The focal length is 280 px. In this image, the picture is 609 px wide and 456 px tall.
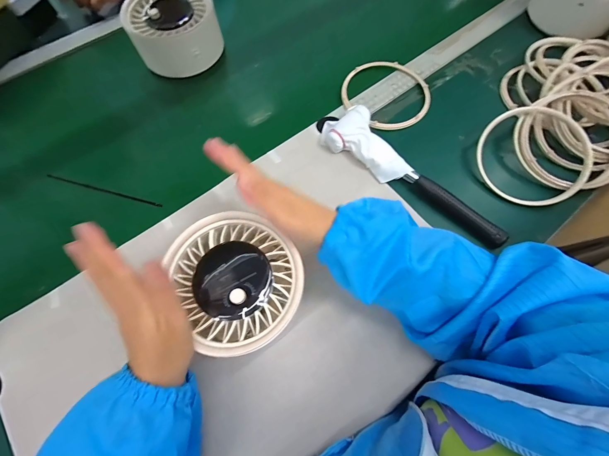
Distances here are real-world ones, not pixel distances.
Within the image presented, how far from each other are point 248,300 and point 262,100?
87.3cm

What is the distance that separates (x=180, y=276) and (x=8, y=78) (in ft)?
1.88

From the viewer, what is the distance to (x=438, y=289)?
26.5 centimetres

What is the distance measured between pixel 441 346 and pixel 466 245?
0.350 feet

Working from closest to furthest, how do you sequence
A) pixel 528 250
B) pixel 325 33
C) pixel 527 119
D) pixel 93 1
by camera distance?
pixel 528 250, pixel 527 119, pixel 93 1, pixel 325 33

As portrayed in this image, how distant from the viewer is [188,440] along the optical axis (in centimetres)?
22.2

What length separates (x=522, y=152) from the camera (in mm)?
393

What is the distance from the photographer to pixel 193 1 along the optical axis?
0.45 meters

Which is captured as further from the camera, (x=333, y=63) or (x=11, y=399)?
(x=333, y=63)

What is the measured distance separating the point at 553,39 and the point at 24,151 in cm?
103.5

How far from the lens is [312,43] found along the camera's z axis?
87.8cm

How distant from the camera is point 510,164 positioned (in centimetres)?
41.6

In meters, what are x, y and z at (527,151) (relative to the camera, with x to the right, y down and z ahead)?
(0.308, -0.106, 0.389)

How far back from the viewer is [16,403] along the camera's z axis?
293 mm

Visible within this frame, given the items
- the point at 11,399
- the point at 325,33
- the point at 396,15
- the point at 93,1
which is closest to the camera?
the point at 11,399

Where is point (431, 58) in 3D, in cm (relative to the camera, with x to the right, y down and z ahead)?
(21.8, -29.0, 48.3)

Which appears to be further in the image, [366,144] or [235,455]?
[366,144]

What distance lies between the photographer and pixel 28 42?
0.53 meters

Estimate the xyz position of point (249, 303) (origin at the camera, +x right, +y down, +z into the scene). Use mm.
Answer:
(-53, 72, 269)

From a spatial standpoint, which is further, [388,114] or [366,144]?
[388,114]

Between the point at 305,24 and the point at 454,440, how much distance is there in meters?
1.01

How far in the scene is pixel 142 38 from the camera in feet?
1.41

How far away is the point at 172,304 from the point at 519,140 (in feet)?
1.57
